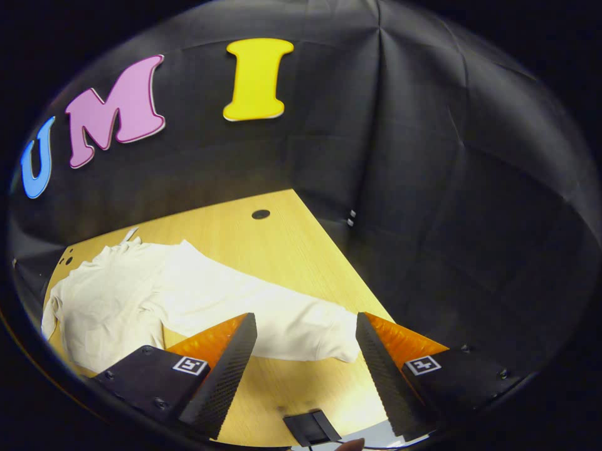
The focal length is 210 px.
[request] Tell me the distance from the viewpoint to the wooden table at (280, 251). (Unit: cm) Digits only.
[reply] 44.5
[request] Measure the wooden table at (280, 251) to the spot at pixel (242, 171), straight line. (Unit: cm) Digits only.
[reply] 33.0
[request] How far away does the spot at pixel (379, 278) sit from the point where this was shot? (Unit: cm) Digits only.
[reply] 69.5
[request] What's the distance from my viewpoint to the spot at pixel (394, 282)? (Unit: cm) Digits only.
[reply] 63.5
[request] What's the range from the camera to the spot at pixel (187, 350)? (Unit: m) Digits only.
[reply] 0.079
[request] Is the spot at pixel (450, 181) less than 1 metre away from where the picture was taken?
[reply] Yes.
